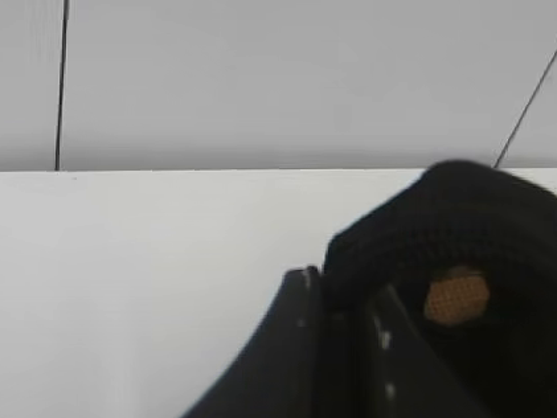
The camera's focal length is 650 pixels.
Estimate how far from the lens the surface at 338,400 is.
Approximately 0.103 metres.

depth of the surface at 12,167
Approximately 0.456 metres.

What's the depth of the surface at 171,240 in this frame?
Approximately 0.427 metres.

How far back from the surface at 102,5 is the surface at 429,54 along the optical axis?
Approximately 0.073 metres.

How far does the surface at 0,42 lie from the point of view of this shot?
Approximately 0.390 metres.

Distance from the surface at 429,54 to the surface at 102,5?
Approximately 0.226 metres.

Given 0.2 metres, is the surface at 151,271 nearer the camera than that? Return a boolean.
False

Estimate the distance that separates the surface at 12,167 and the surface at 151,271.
Approximately 0.133 metres.

